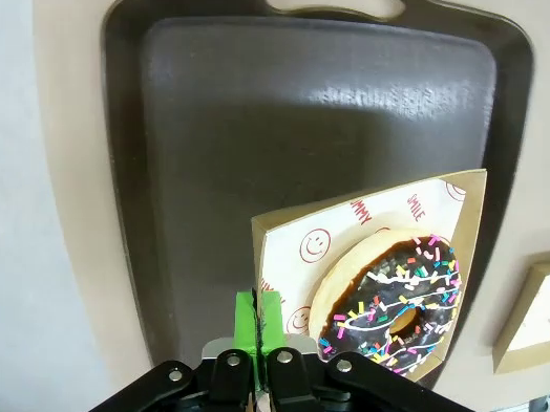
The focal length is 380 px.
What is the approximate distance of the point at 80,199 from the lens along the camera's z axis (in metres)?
0.28

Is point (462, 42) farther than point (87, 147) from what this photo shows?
No

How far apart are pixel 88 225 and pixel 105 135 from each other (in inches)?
3.21

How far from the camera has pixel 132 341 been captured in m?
0.35

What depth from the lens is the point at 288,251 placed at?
15.4 centimetres

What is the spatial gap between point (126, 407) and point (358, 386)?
5.8 cm

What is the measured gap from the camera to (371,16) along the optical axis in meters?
0.23

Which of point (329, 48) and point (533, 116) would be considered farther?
point (533, 116)

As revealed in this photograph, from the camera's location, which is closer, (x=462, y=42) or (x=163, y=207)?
(x=462, y=42)

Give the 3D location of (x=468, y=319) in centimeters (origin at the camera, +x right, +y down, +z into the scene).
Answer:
(20.7, 12.2, 35.9)

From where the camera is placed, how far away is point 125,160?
25.6cm

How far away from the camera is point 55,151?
260 mm

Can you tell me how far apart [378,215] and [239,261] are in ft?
0.54

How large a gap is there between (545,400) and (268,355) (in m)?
1.00

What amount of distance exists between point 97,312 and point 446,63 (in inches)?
14.62

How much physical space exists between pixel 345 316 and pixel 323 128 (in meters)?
0.14

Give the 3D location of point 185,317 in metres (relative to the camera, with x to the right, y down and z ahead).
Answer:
(-0.082, 0.102, 0.333)

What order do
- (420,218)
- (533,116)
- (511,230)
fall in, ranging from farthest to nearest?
1. (511,230)
2. (533,116)
3. (420,218)

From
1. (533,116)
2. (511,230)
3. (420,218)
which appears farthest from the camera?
(511,230)

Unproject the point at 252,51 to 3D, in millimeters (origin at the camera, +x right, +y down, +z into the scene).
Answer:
(-14, -101, 235)

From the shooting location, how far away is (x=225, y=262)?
30.7 cm

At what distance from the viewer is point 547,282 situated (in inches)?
13.19

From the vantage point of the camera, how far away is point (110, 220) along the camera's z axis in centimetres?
28.9
